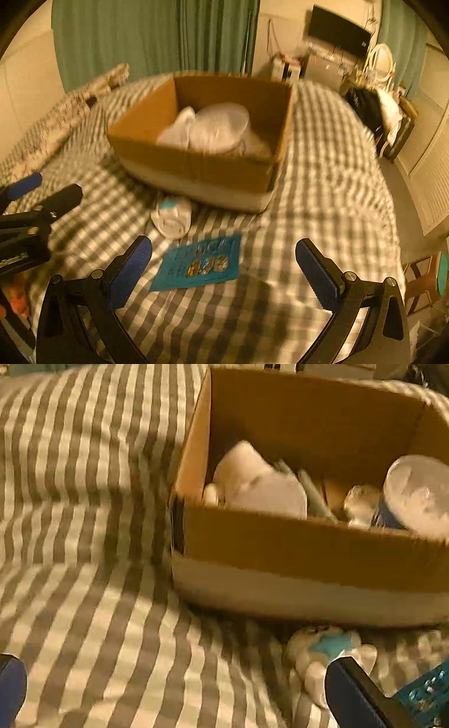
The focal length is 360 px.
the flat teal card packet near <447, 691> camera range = 18.6 cm.
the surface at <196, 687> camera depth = 18.2 cm.
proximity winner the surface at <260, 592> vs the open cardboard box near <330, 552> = The open cardboard box near <330, 552>.
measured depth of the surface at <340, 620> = 24.2 cm.
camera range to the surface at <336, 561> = 19.9 cm.
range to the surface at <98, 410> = 33.4 cm.
